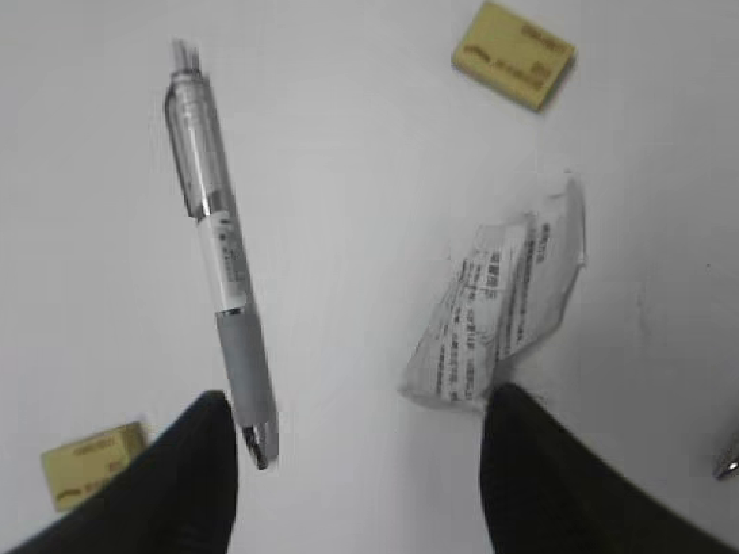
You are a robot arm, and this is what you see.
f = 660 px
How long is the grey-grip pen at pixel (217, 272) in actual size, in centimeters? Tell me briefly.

Judging from the image, the grey-grip pen at pixel (217, 272) is about 14.9cm long.

